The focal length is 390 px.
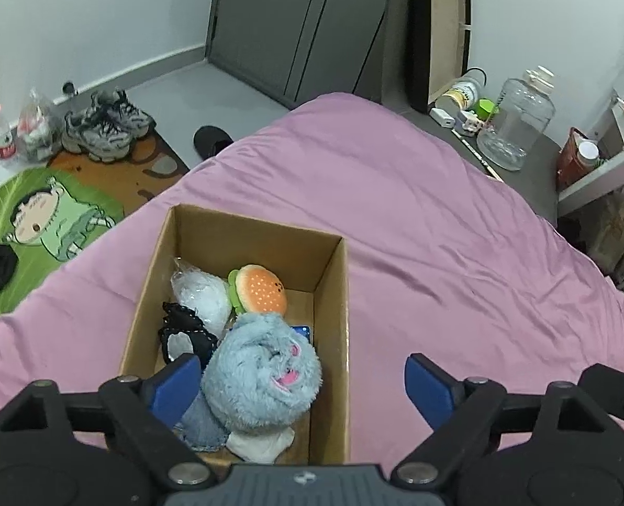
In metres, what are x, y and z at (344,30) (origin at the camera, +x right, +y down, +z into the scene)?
(0.108, -0.720, 1.108)

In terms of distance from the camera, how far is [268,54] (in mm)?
1339

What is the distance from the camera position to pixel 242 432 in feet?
0.856

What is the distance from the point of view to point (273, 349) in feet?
0.877

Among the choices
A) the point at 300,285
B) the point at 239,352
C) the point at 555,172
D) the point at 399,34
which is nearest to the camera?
the point at 239,352

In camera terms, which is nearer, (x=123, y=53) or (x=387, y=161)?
(x=387, y=161)

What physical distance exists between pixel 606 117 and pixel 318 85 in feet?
3.109

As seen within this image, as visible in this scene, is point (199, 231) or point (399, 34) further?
point (399, 34)

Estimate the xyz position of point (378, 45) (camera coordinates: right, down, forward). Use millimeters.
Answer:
(208, -647, 1082)

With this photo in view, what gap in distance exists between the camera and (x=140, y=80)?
128.4 centimetres

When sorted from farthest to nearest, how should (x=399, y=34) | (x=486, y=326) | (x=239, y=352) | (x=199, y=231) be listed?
1. (x=399, y=34)
2. (x=486, y=326)
3. (x=199, y=231)
4. (x=239, y=352)

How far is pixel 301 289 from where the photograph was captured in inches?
15.41

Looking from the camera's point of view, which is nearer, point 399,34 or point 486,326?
point 486,326

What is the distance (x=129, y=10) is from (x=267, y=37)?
1.710 ft

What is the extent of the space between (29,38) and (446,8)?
1.154 meters

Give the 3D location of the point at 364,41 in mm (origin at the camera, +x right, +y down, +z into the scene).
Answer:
(168, -670, 1098)

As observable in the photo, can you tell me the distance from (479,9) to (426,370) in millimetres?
1085

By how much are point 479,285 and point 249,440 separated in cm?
33.5

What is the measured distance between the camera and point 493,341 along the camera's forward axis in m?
0.415

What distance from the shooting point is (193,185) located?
447 mm

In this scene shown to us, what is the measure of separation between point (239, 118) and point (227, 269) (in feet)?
3.517

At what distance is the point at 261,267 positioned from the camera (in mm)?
360

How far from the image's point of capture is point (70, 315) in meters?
0.313
